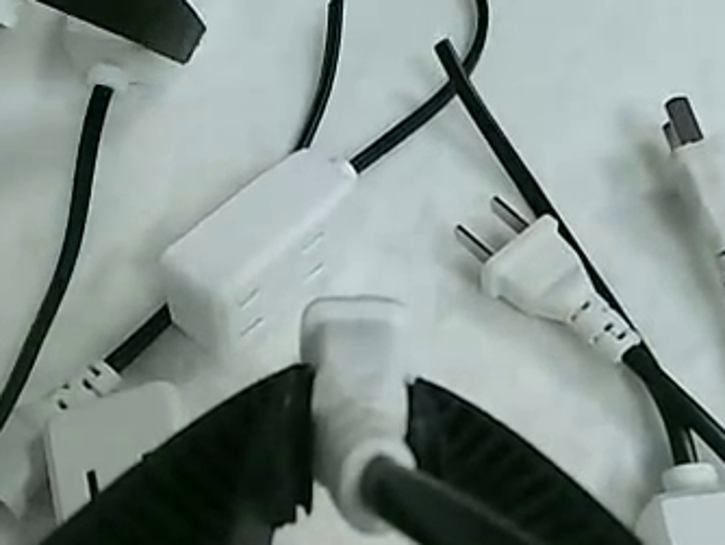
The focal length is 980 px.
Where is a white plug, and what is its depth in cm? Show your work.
Pixel: (354, 389)
Opposite edges: (313, 416), (406, 413)
Span in pixels = sqrt((406 - 313)^2 + (416 - 413)^2) = 93 px
Actual span: about 1.2 cm
Depth = focal length * actual span / span in pixels = 980 * 1.2 / 93 = 12.6 cm
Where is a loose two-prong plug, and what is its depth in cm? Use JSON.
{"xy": [543, 272], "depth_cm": 23.8}
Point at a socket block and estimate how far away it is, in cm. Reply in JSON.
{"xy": [255, 248], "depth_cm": 22.1}
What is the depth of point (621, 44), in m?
0.29
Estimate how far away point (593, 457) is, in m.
0.23
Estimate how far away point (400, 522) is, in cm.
9.6
